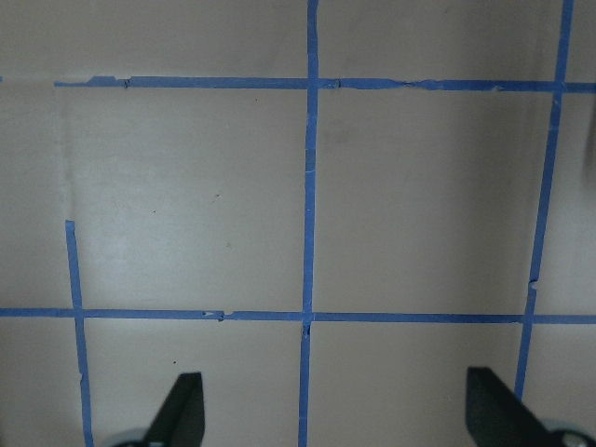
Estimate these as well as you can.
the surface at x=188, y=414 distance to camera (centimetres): 12.6
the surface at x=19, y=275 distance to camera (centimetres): 45.4
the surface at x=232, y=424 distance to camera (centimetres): 49.1
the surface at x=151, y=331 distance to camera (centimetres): 46.7
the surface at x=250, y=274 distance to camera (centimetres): 45.5
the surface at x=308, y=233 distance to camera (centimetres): 44.6
